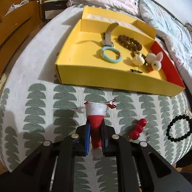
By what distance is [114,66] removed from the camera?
0.698 feet

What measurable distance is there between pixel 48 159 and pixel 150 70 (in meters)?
0.29

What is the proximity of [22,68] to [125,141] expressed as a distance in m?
0.28

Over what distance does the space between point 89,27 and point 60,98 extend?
0.28 meters

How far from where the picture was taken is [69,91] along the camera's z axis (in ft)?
0.58

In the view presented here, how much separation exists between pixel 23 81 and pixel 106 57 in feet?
0.69

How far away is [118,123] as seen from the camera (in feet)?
0.57

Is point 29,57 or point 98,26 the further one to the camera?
point 98,26

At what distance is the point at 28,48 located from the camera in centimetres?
21.7

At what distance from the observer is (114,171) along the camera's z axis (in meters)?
0.13

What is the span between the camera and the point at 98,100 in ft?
0.61

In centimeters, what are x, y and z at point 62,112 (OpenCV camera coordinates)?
(-6.2, 3.0, 15.8)

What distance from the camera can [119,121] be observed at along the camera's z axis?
0.18 metres

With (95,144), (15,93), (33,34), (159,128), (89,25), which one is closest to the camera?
(95,144)

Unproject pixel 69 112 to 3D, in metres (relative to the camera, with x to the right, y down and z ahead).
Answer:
(-0.048, 0.031, 0.161)

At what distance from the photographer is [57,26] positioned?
27.0 cm

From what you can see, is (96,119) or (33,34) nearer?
(96,119)
